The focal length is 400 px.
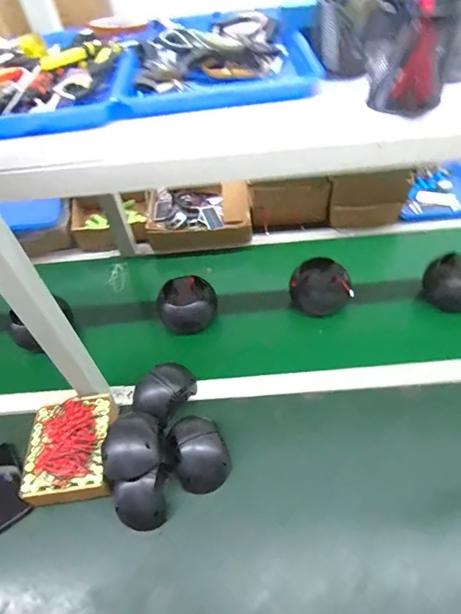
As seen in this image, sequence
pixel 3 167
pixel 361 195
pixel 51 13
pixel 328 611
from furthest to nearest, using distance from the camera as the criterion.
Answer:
pixel 361 195 → pixel 51 13 → pixel 328 611 → pixel 3 167

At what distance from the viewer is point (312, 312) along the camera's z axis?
0.881 m

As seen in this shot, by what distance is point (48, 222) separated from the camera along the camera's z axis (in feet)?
3.464

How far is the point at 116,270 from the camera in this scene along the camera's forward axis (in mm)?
1056

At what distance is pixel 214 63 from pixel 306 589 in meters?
0.728

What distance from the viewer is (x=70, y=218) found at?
109.3 centimetres

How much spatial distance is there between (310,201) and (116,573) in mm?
873

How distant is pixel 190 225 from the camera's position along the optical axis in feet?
3.633

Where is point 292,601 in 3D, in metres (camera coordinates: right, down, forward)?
(0.086, 0.411, 0.567)

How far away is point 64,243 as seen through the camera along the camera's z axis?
1.115m

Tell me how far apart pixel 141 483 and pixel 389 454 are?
1.348 ft

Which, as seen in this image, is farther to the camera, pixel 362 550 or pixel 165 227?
pixel 165 227

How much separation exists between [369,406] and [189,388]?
0.336 metres

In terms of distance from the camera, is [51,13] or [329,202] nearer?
[51,13]

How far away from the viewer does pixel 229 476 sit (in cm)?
69.0

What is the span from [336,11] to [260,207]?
59.0 centimetres

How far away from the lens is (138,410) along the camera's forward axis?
0.742m

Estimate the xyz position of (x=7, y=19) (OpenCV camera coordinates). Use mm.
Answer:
(-390, -505, 698)

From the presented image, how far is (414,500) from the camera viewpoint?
25.18 inches

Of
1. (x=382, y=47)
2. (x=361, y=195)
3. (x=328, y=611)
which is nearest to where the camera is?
(x=382, y=47)

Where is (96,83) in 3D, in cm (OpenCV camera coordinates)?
(-17.0, -28.4, 50.5)

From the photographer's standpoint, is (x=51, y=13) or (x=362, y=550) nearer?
(x=362, y=550)

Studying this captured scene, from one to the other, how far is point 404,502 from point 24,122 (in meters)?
0.760
